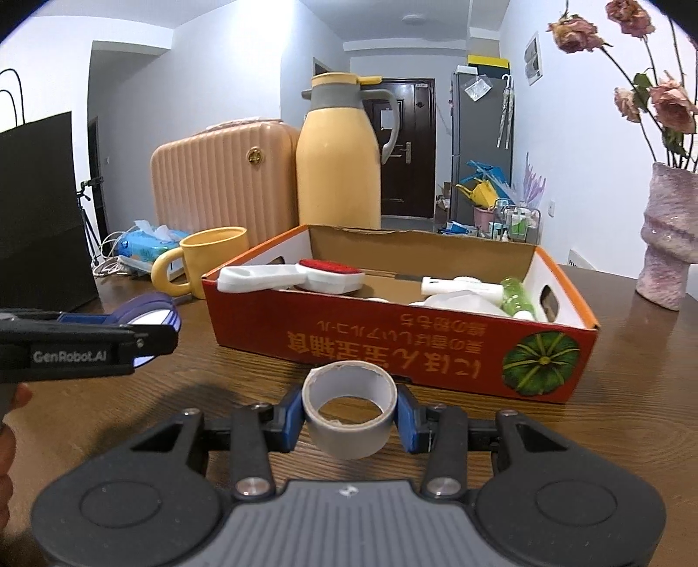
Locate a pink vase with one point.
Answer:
[667, 240]

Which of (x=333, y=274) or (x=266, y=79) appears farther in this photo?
(x=266, y=79)

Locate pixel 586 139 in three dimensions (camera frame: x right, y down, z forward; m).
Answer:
(1.029, -0.767, 0.976)

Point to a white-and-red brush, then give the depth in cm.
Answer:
[300,275], 28.8 cm

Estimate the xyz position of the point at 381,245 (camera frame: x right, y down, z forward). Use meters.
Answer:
(0.043, -0.095, 0.435)

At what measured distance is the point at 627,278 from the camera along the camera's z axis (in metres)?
0.475

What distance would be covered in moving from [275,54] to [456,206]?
2.166 m

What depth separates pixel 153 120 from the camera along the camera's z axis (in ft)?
8.425

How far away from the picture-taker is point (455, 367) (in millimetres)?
226

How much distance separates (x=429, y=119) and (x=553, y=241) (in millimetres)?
3240

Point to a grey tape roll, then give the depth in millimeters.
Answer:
(350, 411), 222 millimeters

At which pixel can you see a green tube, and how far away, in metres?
(517, 297), 0.315 metres

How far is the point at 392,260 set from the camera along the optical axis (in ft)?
1.441

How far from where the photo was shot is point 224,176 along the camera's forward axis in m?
0.488

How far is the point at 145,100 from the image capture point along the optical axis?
8.106ft

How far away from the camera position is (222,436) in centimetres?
8.9

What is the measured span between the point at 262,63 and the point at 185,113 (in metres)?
0.965

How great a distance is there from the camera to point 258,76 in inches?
86.16

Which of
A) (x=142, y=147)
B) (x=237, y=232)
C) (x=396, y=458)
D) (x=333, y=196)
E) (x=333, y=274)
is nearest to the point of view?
(x=396, y=458)

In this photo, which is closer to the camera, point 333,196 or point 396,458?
point 396,458

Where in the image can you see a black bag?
[39, 213]

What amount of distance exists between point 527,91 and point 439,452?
2.681m
